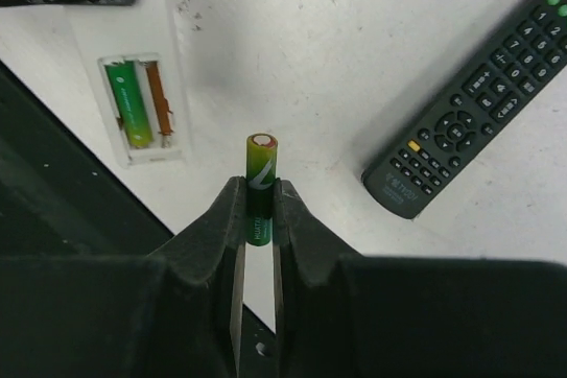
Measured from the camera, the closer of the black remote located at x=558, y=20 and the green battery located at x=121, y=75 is the green battery.
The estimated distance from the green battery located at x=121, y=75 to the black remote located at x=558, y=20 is 24.6 cm.
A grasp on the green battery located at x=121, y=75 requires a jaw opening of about 1.1 cm.
